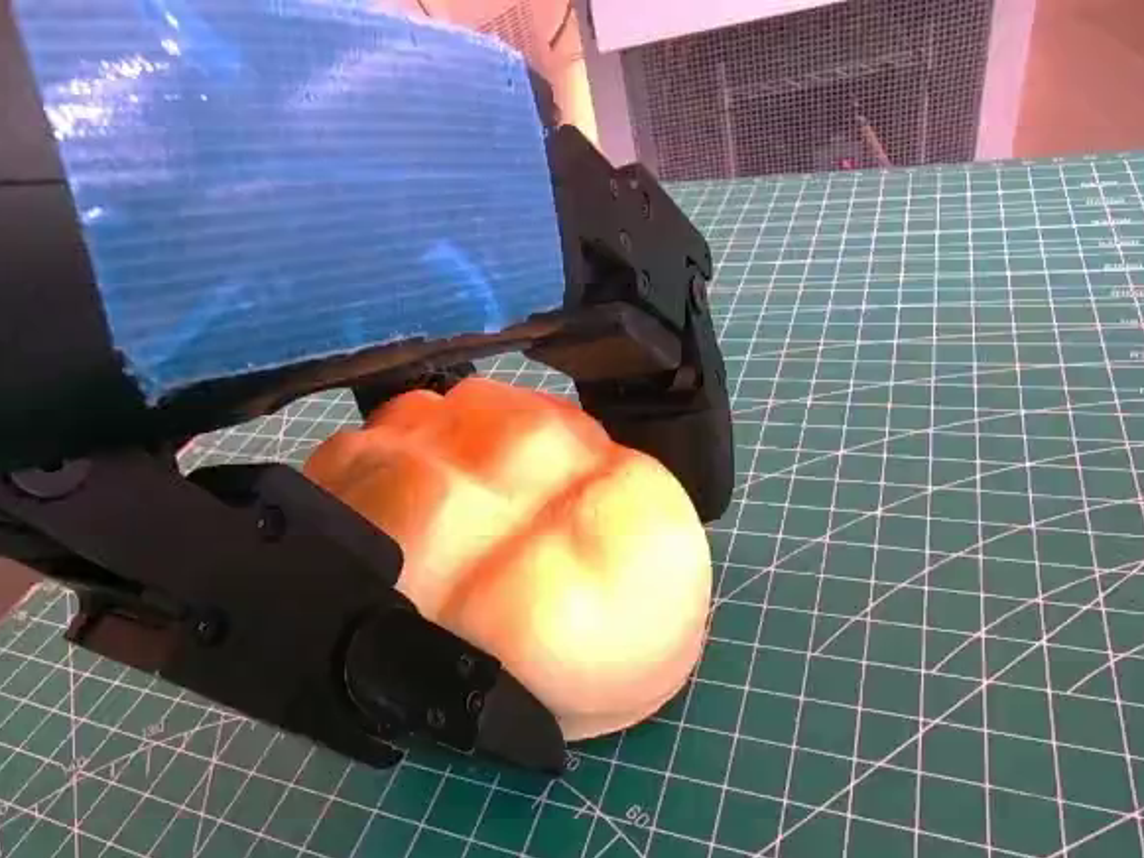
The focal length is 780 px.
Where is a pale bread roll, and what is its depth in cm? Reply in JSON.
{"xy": [546, 561], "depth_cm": 12.4}
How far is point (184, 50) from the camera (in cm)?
5.7
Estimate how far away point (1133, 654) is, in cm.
13.0
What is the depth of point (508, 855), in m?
0.126
